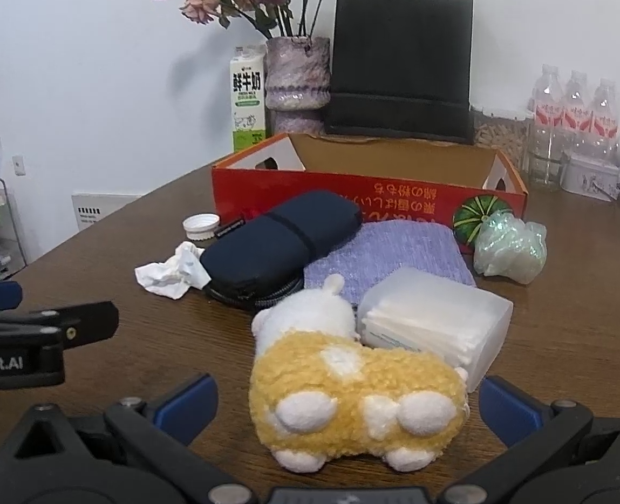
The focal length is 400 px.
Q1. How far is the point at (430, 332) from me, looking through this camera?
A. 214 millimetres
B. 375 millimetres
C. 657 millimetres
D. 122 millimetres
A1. A.

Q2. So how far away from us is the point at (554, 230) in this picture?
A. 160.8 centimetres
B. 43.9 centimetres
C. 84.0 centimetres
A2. B.

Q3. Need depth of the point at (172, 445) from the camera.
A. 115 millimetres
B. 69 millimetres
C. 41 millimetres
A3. B.

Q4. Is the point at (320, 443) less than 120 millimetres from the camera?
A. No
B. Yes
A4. A.

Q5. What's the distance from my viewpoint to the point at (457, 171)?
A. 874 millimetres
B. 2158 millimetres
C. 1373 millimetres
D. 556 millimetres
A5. D.

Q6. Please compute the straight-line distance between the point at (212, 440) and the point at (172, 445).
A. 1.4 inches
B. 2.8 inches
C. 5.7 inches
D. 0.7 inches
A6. C.

